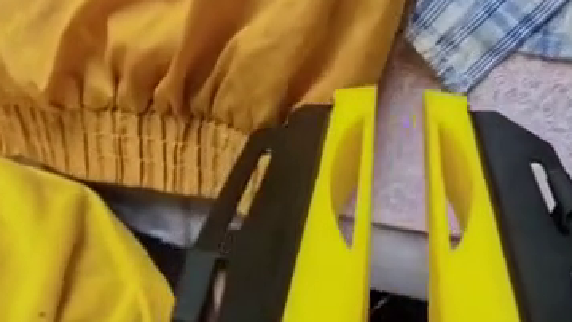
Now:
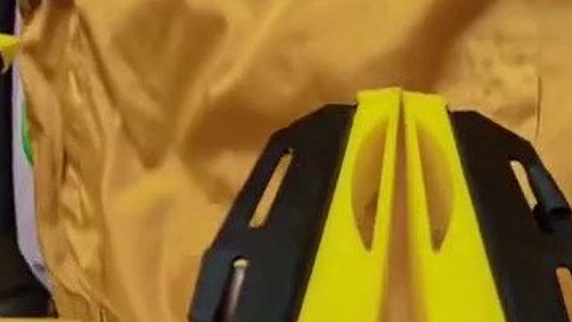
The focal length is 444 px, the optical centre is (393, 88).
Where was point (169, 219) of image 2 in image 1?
out of view
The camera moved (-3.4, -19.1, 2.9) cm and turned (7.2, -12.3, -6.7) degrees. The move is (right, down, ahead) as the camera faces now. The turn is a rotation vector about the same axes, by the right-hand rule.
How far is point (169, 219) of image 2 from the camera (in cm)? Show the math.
Match in image 1: out of view, so can't triangulate
Depth ≈ 28.0 cm
